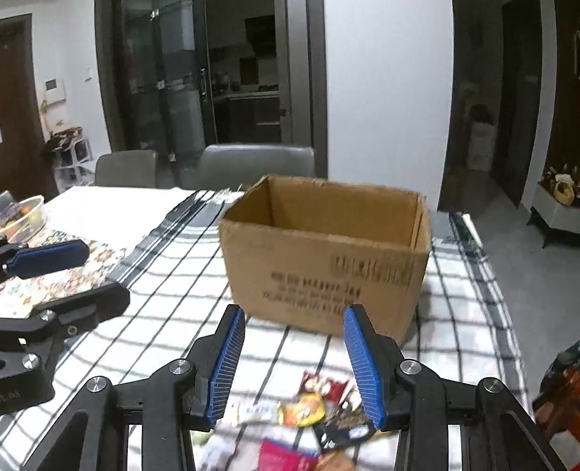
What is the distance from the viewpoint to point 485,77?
2427mm

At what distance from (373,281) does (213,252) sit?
1.130 ft

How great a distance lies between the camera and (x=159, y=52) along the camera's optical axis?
1.430m

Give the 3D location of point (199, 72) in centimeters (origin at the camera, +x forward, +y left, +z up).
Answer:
(144.6, 53.3, 95.0)

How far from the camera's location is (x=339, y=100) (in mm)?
1259

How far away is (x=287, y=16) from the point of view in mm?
1270

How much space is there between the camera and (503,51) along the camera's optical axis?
6.772ft

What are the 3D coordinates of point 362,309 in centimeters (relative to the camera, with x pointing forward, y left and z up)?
(11.3, -2.9, -3.0)

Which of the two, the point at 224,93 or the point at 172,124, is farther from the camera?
the point at 224,93

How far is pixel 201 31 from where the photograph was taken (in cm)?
129.2

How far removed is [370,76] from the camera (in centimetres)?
114.9

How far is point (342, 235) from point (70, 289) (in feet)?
1.740

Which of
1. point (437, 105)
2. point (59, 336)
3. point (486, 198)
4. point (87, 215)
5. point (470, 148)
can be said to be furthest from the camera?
point (470, 148)

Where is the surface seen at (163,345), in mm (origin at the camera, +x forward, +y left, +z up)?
(353, 174, -152)

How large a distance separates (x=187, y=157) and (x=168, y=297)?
62.55 inches

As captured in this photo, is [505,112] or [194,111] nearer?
[194,111]

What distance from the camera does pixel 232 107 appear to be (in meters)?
3.374

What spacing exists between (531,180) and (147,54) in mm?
3155

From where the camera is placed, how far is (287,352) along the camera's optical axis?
0.345 m

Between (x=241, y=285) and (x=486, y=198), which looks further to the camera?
(x=486, y=198)

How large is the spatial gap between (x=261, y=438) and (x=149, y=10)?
212.2 centimetres

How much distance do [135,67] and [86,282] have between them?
1.737 metres

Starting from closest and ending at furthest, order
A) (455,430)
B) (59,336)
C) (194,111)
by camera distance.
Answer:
(59,336), (455,430), (194,111)
